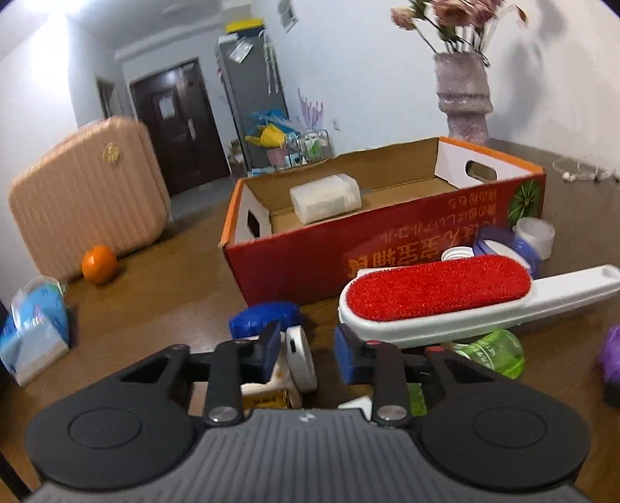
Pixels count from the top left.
Query: What's the 3D distance the green bottle at column 492, row 352 to the white plastic container at column 326, row 197 in cm? No need to be exact.
Result: 28
Query: What's the camera's distance to the pink suitcase at column 89, row 197 in cm? No need to be exact.
Result: 37
Query: Please compare the red cardboard box at column 310, row 263 and the green bottle at column 492, row 352 and say which is nearer to the camera.
Result: green bottle
Query: what depth is the point at column 203, row 494 at
I need it in cm. No need to be exact.
Result: 3
